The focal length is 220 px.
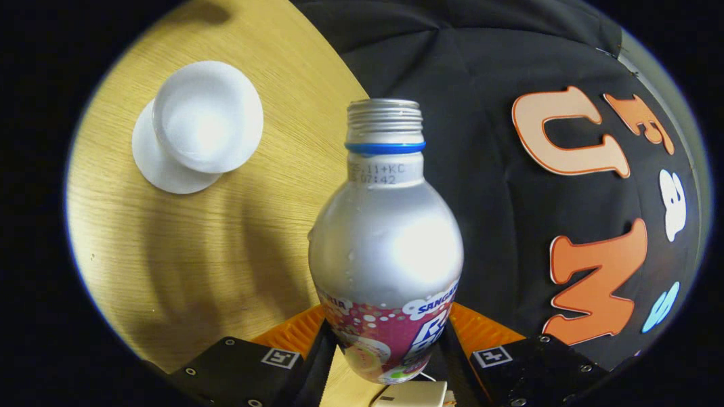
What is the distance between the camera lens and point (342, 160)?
1.327 feet

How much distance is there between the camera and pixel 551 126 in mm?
315

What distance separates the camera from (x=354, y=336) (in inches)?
3.18

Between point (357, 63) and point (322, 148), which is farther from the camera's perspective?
point (357, 63)

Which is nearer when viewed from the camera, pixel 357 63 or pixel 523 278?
pixel 523 278

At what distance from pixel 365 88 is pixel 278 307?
0.592 m

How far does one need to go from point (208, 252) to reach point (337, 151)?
0.983 ft

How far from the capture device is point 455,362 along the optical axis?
65 mm

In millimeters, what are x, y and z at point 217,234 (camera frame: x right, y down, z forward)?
(-143, 34, 176)

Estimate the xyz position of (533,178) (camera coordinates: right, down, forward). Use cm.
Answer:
(34.4, -5.9, 33.6)

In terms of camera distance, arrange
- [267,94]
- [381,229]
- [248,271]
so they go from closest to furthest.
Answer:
[381,229]
[248,271]
[267,94]

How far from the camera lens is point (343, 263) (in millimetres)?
69

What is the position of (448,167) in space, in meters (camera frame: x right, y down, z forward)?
(0.191, -0.091, 0.448)

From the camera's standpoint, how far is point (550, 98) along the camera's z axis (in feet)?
1.035

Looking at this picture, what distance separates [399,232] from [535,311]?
464mm

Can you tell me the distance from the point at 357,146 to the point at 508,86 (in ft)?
1.847

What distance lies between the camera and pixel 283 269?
23.9cm

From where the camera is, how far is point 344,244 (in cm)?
7.0

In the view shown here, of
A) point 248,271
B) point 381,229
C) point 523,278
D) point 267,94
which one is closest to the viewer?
point 381,229

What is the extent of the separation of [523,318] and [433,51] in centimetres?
75.8

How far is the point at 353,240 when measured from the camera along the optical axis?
0.068 m

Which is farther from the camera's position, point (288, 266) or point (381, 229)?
point (288, 266)

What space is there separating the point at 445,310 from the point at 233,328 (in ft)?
0.673
